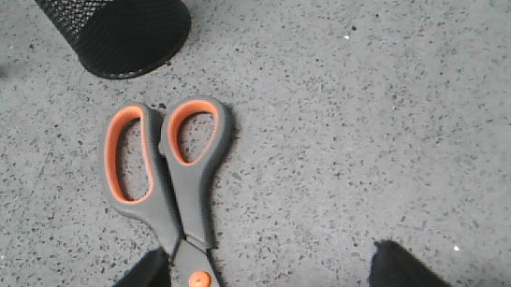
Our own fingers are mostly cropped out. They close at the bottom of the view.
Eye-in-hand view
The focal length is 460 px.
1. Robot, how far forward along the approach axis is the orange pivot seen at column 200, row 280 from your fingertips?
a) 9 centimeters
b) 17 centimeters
a
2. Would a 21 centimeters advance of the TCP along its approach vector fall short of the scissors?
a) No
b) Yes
a
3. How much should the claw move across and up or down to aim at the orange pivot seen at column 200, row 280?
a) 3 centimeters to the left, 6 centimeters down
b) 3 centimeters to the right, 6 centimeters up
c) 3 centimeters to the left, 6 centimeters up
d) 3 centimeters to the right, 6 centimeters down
a
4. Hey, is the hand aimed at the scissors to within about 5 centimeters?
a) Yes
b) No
b
